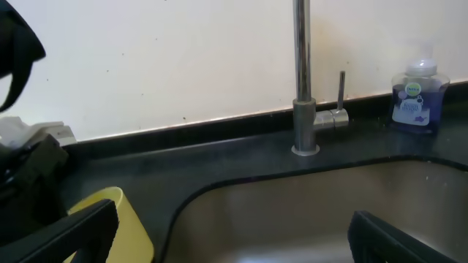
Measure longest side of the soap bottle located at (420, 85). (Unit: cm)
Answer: Best guess, 12.3 cm.
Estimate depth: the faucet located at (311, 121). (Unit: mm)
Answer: 393 mm from the camera.
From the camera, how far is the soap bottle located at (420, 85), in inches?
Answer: Its depth is about 15.5 in.
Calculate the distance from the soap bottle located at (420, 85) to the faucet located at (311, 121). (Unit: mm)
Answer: My estimate is 192 mm.
